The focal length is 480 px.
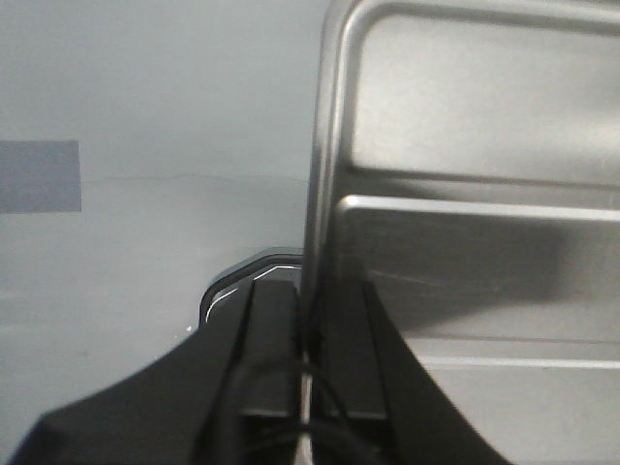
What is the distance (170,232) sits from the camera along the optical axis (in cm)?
93.3

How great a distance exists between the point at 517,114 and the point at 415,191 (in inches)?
1.29

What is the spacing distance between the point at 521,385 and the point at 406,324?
0.05m

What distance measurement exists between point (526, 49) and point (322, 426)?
102 millimetres

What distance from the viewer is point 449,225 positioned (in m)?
0.13

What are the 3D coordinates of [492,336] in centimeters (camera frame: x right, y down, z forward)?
(5.7, 3.7, 14.1)

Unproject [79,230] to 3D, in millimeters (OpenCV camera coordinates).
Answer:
(-416, 37, 913)

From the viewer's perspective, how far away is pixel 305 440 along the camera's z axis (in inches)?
3.90

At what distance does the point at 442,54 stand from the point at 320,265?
0.06 metres

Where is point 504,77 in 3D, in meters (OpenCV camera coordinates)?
(0.052, -0.034, 0.123)

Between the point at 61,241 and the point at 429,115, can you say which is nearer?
the point at 429,115

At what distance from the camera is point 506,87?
0.405ft

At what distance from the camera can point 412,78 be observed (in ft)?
0.40

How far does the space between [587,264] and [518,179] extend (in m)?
0.03

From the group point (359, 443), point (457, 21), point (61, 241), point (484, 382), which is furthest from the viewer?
point (61, 241)

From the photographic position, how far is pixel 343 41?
0.376 feet

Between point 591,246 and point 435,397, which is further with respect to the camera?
point 591,246

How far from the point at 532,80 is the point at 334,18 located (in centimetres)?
5.4

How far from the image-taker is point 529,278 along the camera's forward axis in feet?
0.45

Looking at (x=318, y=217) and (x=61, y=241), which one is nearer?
(x=318, y=217)

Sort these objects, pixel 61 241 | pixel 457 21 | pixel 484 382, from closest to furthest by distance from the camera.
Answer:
pixel 457 21
pixel 484 382
pixel 61 241

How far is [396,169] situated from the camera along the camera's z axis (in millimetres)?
125

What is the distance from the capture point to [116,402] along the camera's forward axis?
0.209ft
